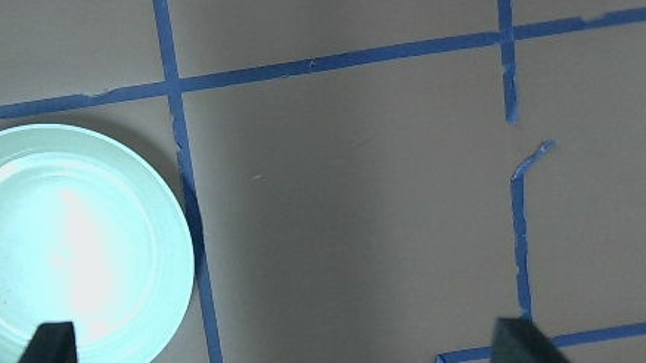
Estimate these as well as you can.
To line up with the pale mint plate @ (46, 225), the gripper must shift left.
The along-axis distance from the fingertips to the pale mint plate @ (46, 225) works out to 32.8cm.
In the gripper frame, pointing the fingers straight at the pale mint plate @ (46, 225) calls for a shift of 15.3cm left and 7.0cm down.
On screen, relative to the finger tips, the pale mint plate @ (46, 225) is higher.
